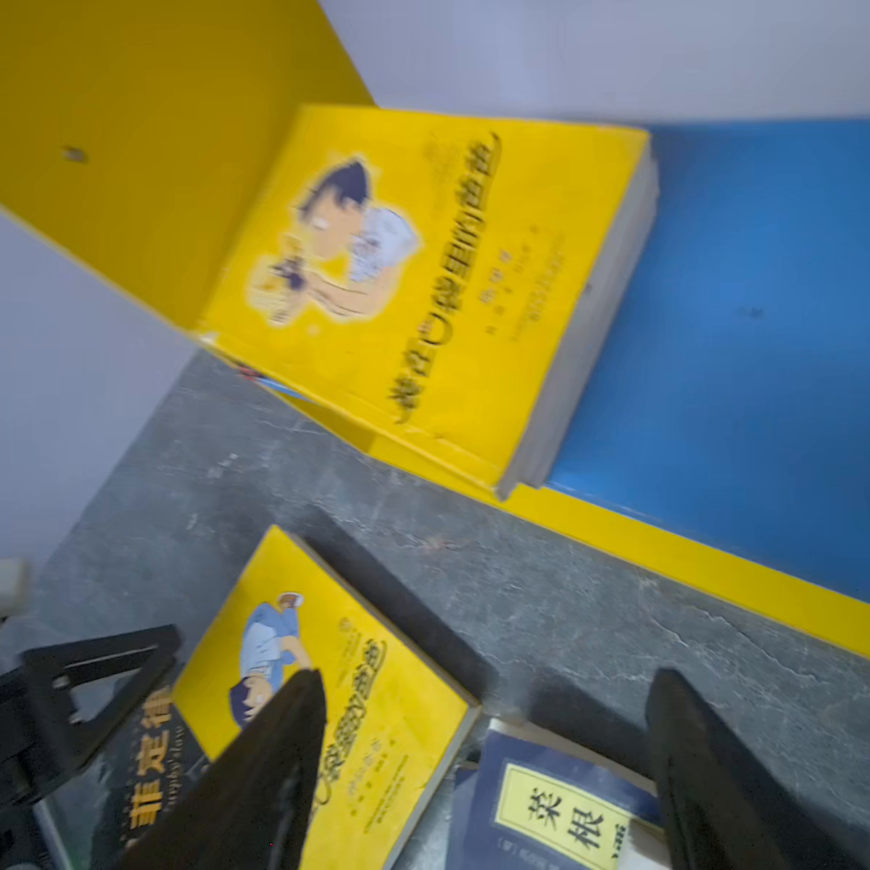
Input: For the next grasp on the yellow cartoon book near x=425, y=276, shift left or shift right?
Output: left
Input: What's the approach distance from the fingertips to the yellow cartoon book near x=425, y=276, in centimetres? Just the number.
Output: 17.2
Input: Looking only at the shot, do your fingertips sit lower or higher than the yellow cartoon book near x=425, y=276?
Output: lower
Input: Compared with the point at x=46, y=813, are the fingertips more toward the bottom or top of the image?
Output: top
